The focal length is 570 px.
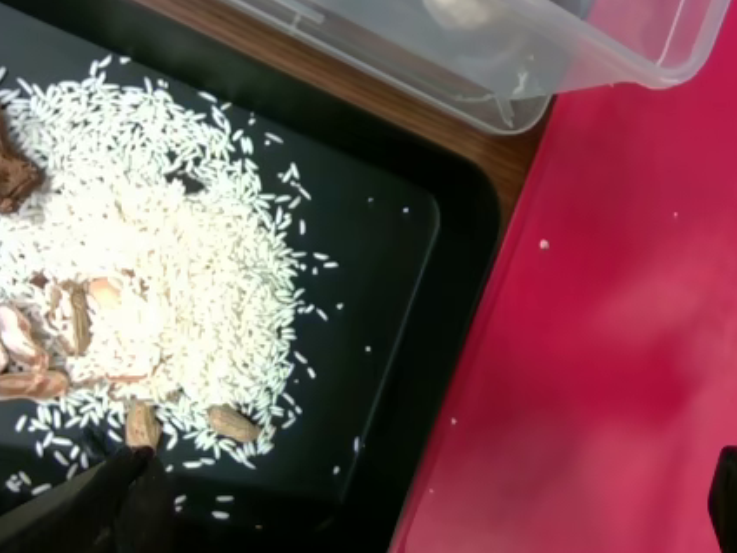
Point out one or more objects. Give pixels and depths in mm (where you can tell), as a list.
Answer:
- clear tub (583, 40)
- black tray (372, 239): 250 mm
- red tray (685, 310): 306 mm

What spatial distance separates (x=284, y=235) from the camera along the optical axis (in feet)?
0.784

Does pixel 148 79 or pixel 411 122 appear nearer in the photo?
pixel 148 79

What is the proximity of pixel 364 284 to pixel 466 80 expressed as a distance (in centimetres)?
10.3

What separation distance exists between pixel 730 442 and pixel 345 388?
256mm

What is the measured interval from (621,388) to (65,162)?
0.921 ft

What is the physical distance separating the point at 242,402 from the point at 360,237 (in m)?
0.085

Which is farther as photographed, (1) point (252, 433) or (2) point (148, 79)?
(1) point (252, 433)

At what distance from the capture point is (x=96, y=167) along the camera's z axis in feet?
0.712

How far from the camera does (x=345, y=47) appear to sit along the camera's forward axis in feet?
0.772

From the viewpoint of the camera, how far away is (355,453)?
0.850ft

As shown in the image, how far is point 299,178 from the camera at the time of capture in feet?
0.782

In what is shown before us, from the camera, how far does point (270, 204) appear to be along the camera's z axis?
0.236m

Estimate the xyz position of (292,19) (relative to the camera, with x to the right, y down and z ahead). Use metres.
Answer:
(-0.029, -0.101, 0.227)

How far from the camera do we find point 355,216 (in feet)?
0.810

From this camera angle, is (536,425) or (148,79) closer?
(148,79)

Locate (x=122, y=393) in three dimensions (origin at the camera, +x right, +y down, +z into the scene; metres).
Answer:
(-0.091, 0.044, 0.224)

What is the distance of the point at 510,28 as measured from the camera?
0.170 metres
